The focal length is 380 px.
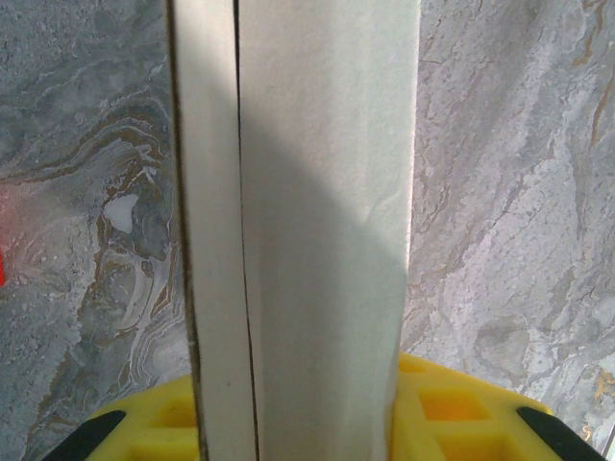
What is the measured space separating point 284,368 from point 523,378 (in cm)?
19.5

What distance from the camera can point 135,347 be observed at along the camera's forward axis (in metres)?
0.215

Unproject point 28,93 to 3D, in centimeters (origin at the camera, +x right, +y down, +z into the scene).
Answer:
(-15.1, -7.3, 19.8)

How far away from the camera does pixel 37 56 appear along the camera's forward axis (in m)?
0.195

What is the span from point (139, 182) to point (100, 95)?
4.9 centimetres

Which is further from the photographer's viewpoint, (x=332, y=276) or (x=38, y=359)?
(x=38, y=359)

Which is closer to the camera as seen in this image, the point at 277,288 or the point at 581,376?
the point at 277,288

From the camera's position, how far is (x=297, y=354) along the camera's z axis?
0.063 metres

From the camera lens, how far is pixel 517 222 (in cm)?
19.4

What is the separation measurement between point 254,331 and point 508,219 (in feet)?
0.569

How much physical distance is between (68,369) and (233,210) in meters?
0.226

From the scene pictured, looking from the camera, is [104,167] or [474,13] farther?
[104,167]

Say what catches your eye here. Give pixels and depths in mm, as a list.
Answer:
- box (307, 230): 59 mm

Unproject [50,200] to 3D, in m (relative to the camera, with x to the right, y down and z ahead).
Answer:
(-0.144, -0.017, 0.206)

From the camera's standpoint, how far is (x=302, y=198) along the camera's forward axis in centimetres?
5.8

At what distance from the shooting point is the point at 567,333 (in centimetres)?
20.0

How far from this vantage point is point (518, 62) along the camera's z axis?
183mm

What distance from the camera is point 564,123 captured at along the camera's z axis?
186 millimetres
